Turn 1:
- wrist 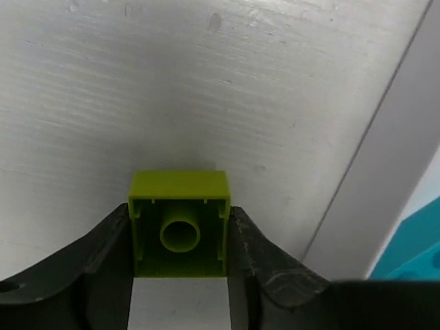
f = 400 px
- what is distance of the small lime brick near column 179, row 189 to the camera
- Approximately 12.8 centimetres.
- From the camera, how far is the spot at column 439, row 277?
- 15.1 centimetres.
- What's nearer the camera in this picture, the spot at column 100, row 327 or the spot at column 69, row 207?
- Pretty sure it's the spot at column 100, row 327.
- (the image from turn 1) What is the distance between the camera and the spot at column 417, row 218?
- Looks like 16.1 centimetres.
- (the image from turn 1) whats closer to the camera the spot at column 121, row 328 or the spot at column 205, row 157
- Pretty sure it's the spot at column 121, row 328.
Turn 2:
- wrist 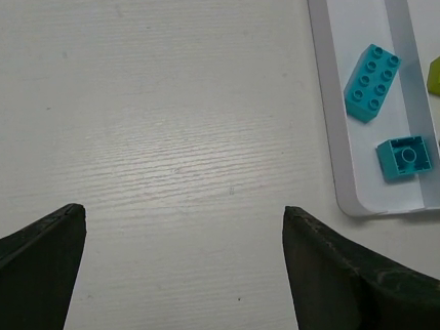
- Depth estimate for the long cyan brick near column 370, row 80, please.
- Estimated at 35.9 centimetres.
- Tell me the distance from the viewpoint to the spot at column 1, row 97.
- About 33.2 centimetres from the camera.
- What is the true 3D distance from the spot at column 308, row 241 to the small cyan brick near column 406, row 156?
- It comes to 28.2 centimetres.
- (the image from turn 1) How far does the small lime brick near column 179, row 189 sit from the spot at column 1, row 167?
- approx 6.7 centimetres
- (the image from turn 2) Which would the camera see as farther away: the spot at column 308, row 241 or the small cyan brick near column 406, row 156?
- Looks like the small cyan brick near column 406, row 156.
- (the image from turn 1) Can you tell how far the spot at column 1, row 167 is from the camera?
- About 14.0 centimetres from the camera.
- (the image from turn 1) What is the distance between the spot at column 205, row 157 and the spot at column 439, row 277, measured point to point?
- My estimate is 9.6 centimetres.
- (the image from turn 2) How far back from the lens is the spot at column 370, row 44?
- Depth: 39.3 centimetres.
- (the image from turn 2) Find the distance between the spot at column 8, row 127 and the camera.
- Maybe 32.7 centimetres.
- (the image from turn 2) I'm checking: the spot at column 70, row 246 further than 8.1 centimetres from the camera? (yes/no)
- Yes.
